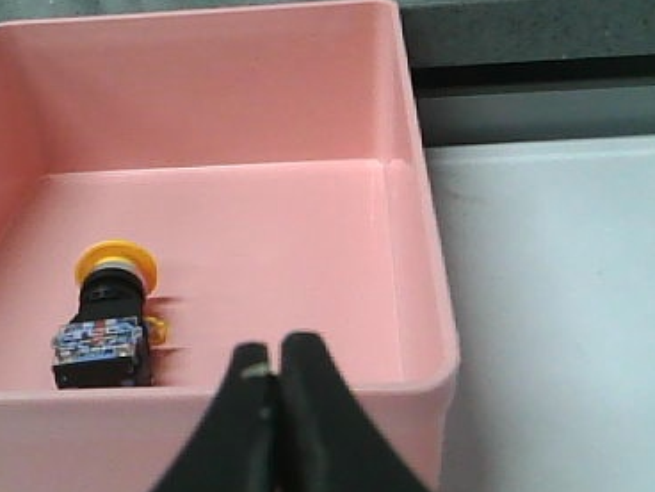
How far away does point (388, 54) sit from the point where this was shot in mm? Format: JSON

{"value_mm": 460}

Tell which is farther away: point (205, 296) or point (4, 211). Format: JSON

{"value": "point (4, 211)"}

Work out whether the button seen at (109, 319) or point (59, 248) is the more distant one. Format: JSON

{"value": "point (59, 248)"}

